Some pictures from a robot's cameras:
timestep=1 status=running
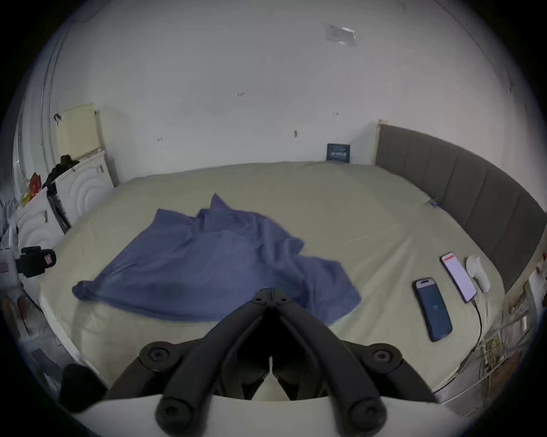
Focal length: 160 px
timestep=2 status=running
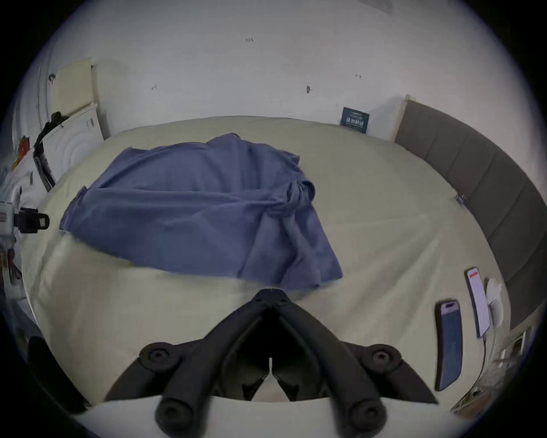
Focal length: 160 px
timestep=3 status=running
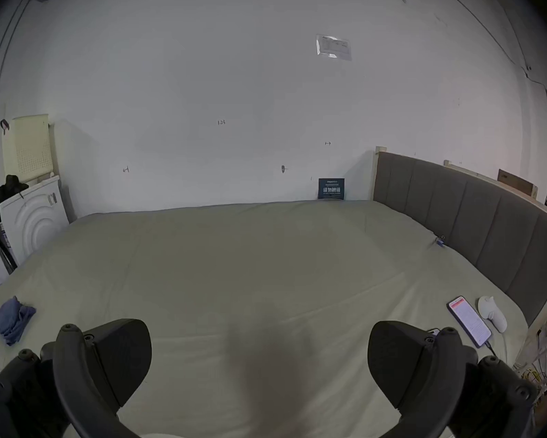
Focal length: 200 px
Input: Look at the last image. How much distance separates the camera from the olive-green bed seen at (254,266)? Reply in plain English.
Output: I'd estimate 21.5 inches.
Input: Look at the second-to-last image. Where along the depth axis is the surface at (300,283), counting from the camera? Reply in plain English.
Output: That's 6.1 inches.
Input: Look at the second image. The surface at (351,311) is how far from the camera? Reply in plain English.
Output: Around 5.8 inches.
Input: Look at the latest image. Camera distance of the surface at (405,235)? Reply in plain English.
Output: That's 25.9 inches.
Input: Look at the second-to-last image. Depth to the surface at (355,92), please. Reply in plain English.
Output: About 25.9 inches.
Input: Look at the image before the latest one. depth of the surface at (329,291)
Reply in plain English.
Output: Looks like 6.5 inches.
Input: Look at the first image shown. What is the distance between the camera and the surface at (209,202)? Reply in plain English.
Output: Around 22.4 inches.
